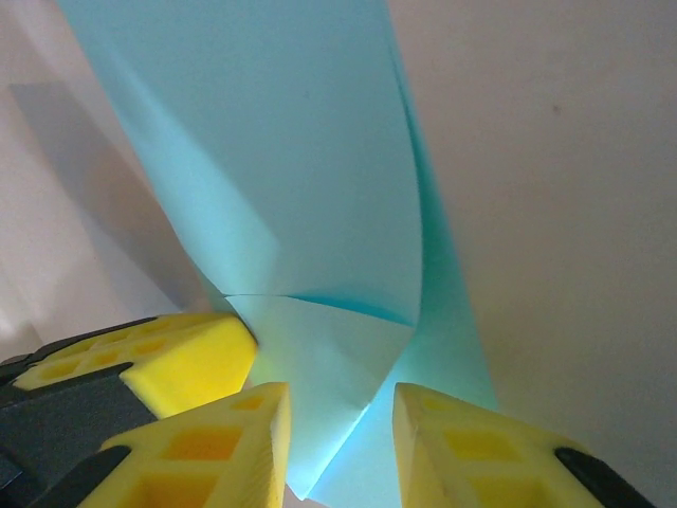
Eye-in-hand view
Seen from the camera, the spot at pixel [354, 34] lies at a depth of 2.7 inches.
The spot at pixel [204, 165] has a depth from the camera of 4.5 inches.
As for the spot at pixel [25, 343] and the spot at pixel [233, 319], the farther away is the spot at pixel [25, 343].
